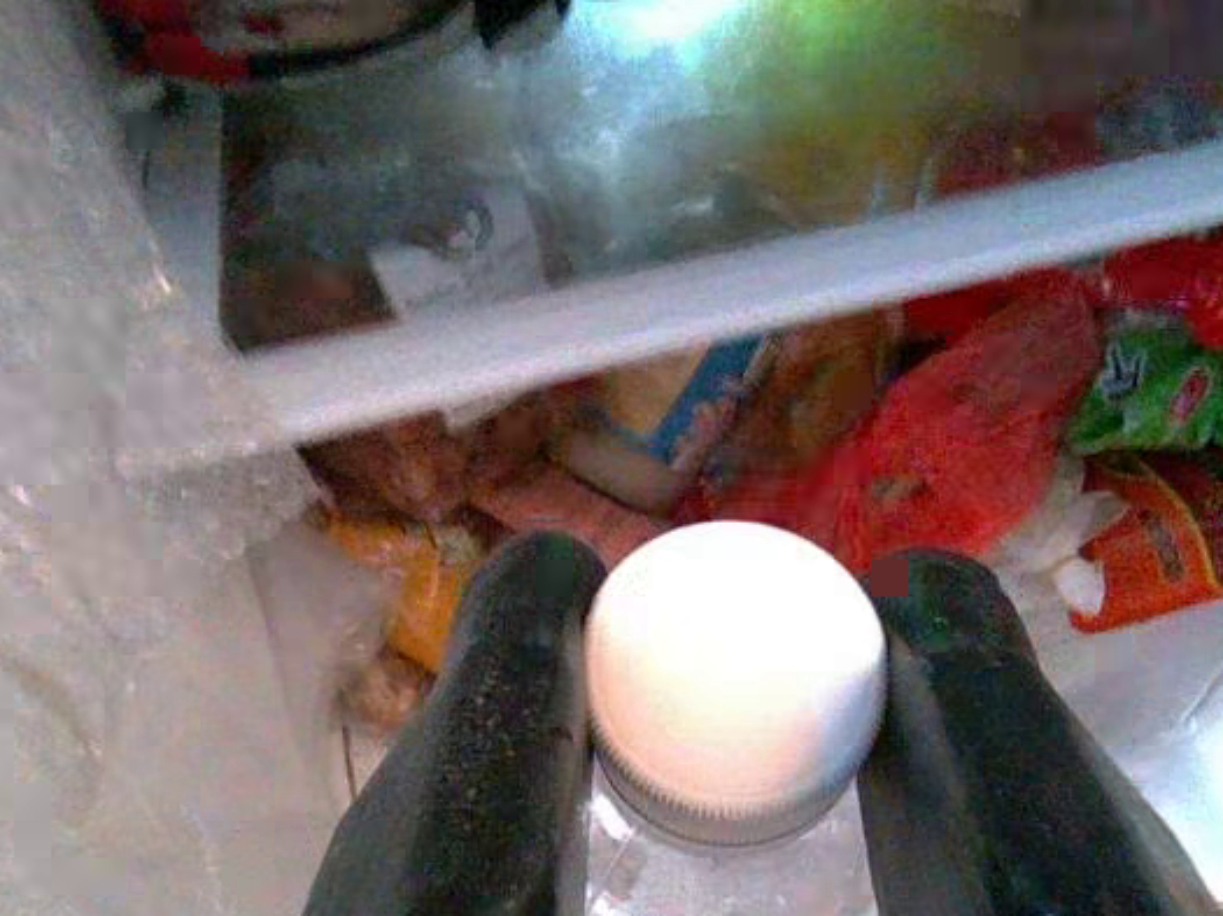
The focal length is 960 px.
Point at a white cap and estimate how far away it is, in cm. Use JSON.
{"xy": [732, 639], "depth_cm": 8.4}
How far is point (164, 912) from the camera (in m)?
0.25
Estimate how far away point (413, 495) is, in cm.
39.0
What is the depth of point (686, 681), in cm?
8.2
